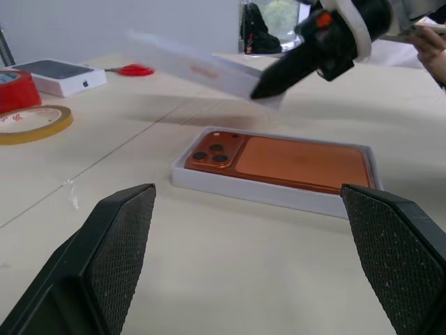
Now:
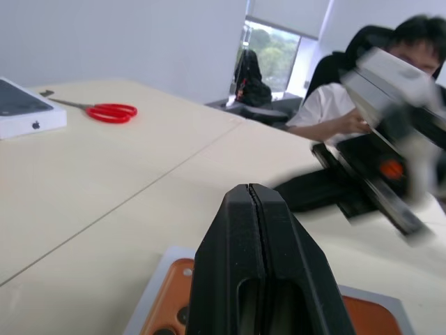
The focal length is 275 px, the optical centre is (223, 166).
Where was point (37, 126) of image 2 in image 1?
[86, 84]
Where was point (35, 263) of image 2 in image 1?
[116, 147]
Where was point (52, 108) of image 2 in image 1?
[93, 70]
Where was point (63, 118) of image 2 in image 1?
[103, 77]
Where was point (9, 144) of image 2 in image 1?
[71, 98]
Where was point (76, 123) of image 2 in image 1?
[113, 80]
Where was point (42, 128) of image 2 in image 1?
[90, 86]
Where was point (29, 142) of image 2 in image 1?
[84, 95]
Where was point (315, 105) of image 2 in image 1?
hidden
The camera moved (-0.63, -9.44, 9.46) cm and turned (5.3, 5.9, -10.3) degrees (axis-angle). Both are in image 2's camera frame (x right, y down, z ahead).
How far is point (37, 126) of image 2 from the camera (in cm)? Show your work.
Match in image 1: (86, 84)
Lens distortion: too large to triangulate
Depth: about 38.8 cm
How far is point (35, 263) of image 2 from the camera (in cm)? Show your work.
Match in image 1: (116, 147)
Lens distortion: too large to triangulate
Depth: about 20.8 cm
